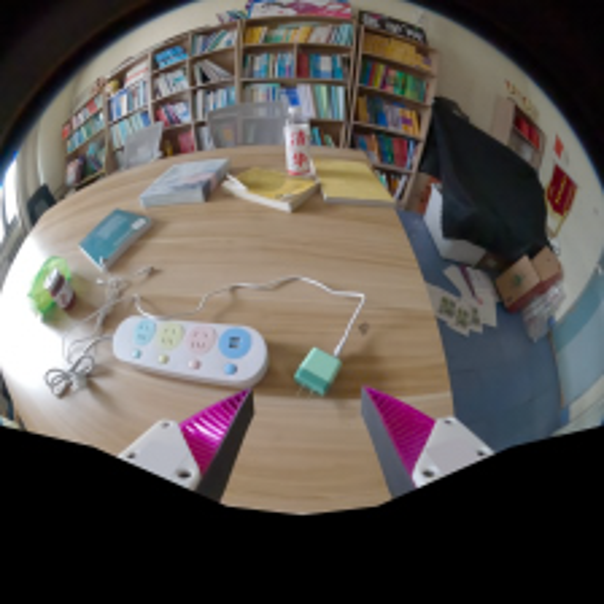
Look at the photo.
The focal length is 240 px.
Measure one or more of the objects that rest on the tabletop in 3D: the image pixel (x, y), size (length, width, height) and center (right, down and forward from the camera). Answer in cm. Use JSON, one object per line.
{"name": "green charger", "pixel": [319, 370], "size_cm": [4.5, 4.1, 3.1], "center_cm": [1.9, 8.3, 26.7]}

